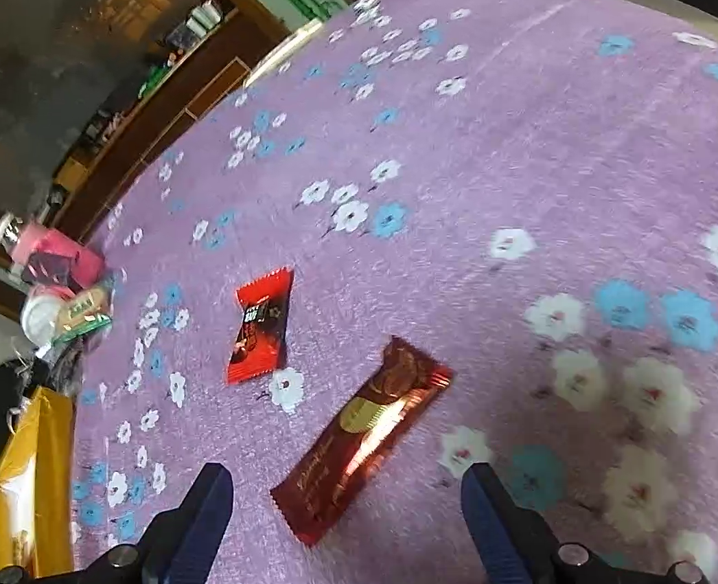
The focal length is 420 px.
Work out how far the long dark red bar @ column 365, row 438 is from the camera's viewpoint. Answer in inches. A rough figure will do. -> 6
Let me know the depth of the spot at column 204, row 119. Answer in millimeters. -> 569
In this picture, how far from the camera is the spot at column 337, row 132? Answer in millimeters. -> 308
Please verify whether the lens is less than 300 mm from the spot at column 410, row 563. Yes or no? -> yes
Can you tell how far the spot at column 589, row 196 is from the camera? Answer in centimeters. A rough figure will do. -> 15
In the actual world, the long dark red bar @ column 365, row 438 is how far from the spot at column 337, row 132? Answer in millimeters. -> 240
